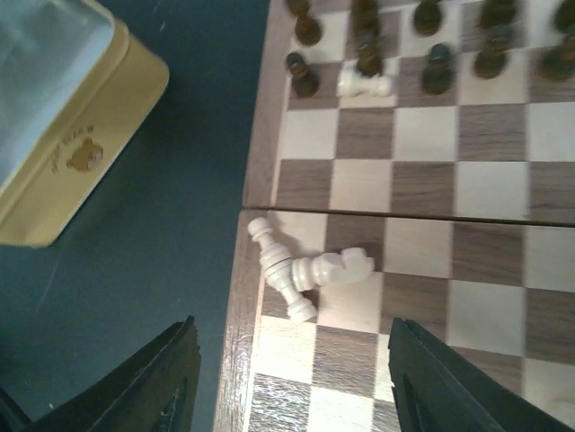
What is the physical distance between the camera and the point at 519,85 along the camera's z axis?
0.559 feet

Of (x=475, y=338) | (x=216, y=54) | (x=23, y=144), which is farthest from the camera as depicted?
(x=23, y=144)

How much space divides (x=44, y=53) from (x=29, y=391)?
29.4cm

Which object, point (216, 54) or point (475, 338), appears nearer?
point (475, 338)

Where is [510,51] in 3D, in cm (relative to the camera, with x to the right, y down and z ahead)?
(11.4, -8.3, 17.5)

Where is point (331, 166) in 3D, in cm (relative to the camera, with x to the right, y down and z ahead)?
(2.6, -2.8, 19.2)

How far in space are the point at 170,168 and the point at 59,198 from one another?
0.282ft

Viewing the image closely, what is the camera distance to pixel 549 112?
0.539 ft

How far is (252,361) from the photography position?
18.7cm

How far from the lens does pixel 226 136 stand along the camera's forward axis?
0.246 metres

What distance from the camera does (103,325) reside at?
248 millimetres

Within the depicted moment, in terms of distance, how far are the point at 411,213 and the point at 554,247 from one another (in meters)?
0.062

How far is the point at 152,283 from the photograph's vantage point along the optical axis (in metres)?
0.243

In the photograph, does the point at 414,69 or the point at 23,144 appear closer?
the point at 414,69

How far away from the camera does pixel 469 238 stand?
0.165 metres

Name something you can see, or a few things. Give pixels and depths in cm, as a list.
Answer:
- board (265,135): 20.8 cm

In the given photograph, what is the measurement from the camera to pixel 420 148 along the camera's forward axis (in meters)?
0.180

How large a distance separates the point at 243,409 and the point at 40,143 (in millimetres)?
204
